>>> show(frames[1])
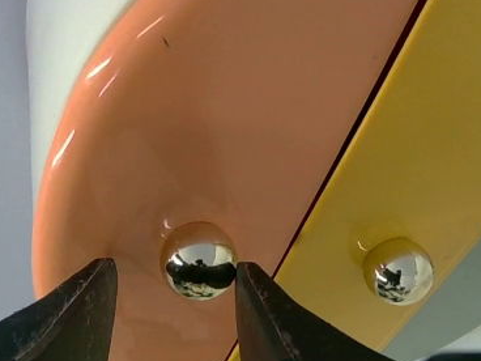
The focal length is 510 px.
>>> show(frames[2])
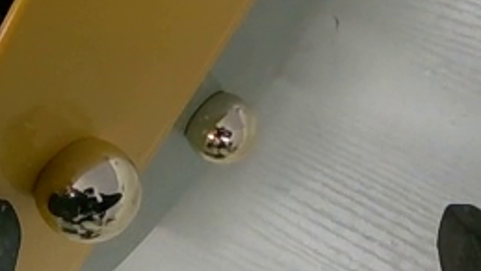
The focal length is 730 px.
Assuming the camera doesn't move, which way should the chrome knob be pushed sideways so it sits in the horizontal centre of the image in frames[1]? Left.
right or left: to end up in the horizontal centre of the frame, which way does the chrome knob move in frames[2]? Right.
